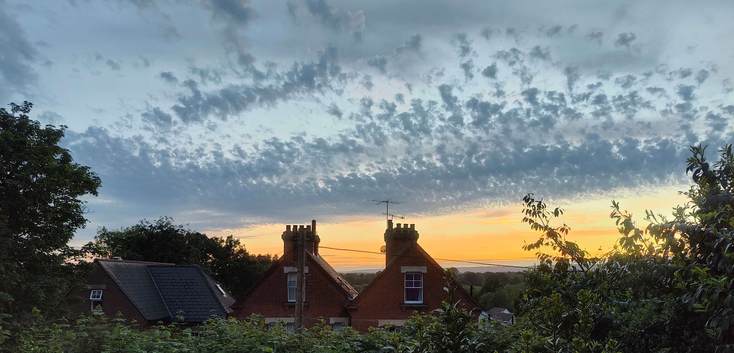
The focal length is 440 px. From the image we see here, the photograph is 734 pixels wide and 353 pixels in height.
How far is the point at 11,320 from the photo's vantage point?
23516mm

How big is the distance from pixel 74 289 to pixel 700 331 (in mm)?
33360

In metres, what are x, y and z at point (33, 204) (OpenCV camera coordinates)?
(-18.82, 1.58, 24.78)

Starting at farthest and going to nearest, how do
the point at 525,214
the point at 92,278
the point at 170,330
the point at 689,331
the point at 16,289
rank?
the point at 92,278
the point at 16,289
the point at 170,330
the point at 525,214
the point at 689,331

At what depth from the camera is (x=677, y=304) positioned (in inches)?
173

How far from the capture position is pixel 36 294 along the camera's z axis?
77.2 ft

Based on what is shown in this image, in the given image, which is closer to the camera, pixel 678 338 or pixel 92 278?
pixel 678 338

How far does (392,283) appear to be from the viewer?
81.4 ft

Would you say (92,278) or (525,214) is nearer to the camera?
(525,214)

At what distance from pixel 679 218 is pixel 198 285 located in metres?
32.7

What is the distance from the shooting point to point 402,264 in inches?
979

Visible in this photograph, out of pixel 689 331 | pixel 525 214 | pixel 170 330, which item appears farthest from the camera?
pixel 170 330

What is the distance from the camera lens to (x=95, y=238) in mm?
60938

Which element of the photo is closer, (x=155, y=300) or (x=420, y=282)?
(x=420, y=282)

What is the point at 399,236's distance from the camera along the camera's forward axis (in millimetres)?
26453

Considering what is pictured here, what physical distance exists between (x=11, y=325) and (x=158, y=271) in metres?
11.6

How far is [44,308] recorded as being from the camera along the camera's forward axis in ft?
79.9

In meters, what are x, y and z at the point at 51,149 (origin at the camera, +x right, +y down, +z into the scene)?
(-18.66, -1.61, 26.00)

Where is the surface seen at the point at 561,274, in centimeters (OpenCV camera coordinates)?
(270, 136, 611)

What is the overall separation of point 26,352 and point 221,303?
23.8 metres

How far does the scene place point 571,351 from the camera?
4.07m

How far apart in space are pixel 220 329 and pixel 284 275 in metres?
17.5

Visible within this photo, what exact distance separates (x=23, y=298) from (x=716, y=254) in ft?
100
